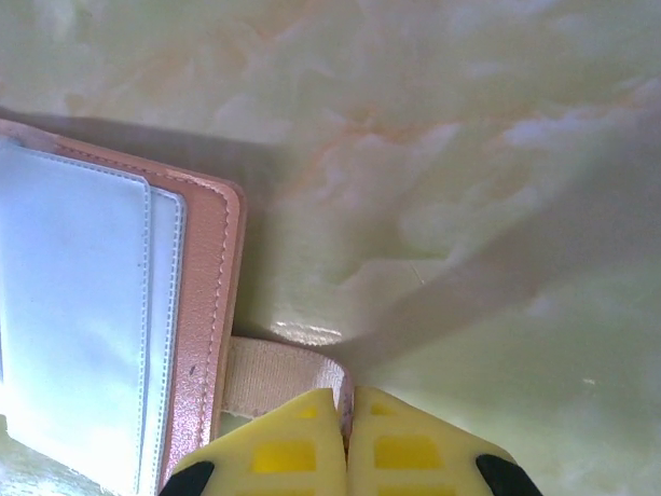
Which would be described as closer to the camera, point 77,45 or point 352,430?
point 352,430

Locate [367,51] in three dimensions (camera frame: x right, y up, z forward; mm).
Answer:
(8, 42, 88)

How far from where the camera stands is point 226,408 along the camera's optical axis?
116 mm

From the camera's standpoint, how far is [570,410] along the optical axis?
93 mm

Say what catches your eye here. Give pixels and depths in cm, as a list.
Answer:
- beige elastic strap [274, 373]: 11.2 cm

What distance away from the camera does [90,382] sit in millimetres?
121

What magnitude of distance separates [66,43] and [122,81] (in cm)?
2.0

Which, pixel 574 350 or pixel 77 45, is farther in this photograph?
pixel 77 45

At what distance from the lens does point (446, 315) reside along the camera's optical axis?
0.096 metres

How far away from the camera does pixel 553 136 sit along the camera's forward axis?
8.1 cm

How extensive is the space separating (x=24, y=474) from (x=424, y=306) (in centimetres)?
16.6

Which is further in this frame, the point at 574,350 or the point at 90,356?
the point at 90,356

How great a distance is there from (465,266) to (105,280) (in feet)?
0.301

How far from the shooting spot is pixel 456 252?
93 millimetres

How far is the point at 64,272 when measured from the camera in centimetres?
11.4

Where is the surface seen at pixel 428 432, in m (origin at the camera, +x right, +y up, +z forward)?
(0.017, -0.031, 0.071)

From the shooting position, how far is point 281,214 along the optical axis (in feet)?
0.339

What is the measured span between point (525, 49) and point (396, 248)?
48 mm
